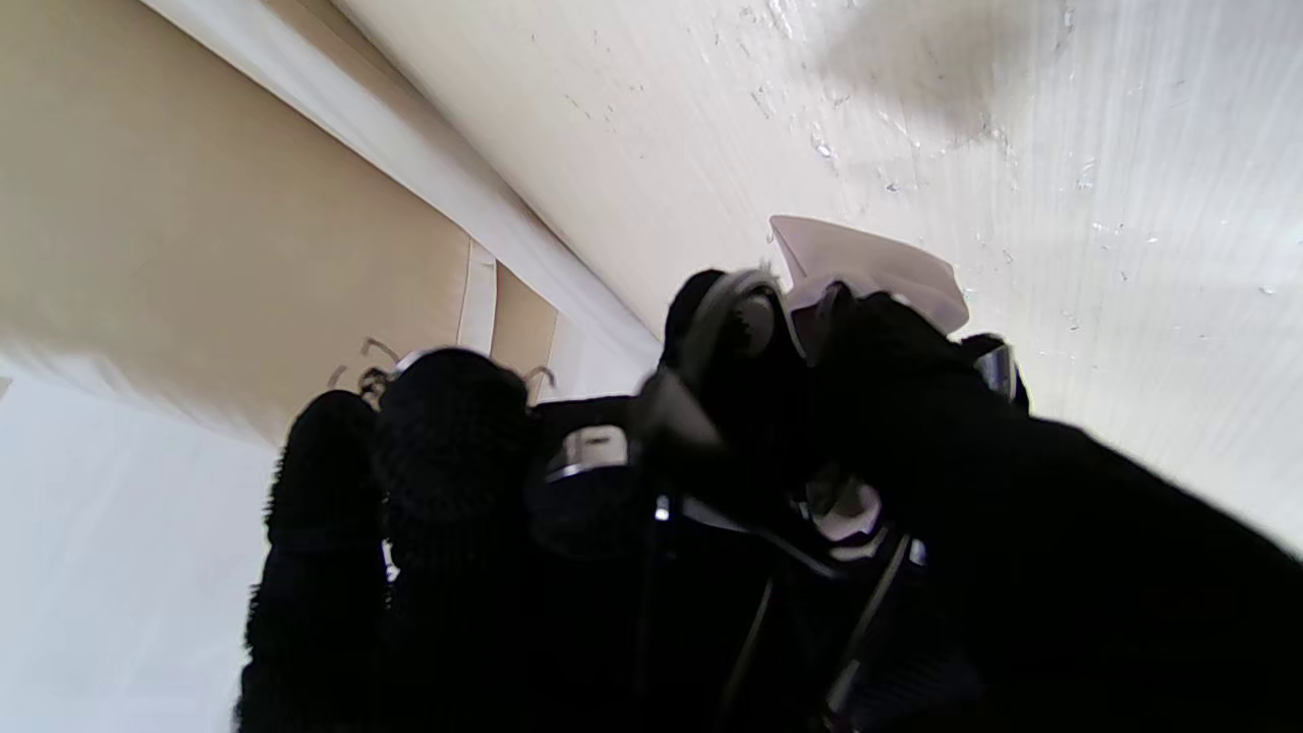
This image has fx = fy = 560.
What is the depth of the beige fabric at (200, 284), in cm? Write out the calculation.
Actual size ≈ 20.7 cm
Edges: (168, 409), (253, 82)
Apparent size = √((253 − 168)² + (409 − 82)²) = 338 px
Distance from the camera = focal length × actual size / apparent size = 560 × 20.7 / 338 = 34.3 cm
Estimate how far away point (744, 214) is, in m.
0.408
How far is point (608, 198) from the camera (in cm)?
46.7
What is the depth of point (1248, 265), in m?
0.264
